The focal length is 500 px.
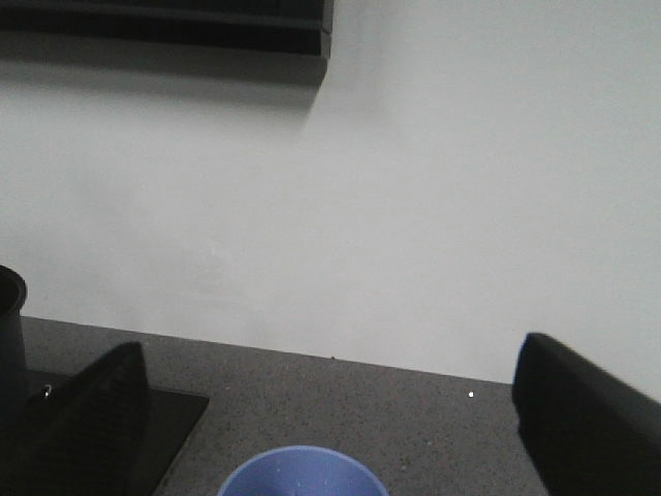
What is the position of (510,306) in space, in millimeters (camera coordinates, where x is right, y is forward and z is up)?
(185, 532, -72)

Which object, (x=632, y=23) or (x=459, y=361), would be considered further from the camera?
(x=459, y=361)

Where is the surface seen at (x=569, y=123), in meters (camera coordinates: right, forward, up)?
(0.218, 0.472, 0.105)

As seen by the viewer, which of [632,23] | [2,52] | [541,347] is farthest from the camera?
[2,52]

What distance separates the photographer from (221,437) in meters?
0.430

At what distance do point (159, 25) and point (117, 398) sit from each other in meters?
0.399

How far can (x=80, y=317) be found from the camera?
23.46 inches

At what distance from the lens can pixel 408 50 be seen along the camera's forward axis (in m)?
0.469

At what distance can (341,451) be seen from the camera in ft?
1.396

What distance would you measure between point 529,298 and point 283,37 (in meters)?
0.351

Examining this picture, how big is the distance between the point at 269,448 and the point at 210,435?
0.173ft

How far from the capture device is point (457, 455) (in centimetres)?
42.9

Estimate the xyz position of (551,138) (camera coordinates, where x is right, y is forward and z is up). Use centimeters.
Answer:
(20.4, 47.9, 9.2)

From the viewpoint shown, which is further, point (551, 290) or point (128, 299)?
point (128, 299)

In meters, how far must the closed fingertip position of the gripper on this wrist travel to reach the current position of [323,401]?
0.390

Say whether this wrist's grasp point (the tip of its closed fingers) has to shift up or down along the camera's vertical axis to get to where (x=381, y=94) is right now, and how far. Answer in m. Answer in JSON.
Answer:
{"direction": "up", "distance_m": 0.168}

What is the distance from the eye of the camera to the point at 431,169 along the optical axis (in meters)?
0.502

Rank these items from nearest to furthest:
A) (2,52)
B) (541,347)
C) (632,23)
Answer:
(541,347) → (632,23) → (2,52)

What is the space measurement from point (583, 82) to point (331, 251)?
0.286 meters

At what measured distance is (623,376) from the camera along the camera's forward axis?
1.756 feet

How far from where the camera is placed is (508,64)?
0.463 meters

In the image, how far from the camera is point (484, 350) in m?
0.549

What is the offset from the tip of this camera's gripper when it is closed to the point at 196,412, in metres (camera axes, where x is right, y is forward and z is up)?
(-0.122, 0.329, -0.122)

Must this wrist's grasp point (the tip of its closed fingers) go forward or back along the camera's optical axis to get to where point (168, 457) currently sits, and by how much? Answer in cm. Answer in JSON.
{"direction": "forward", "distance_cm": 27.6}

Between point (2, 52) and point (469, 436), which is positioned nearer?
point (469, 436)

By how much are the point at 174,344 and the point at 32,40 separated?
34.1cm

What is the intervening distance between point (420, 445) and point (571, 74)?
35.4 cm
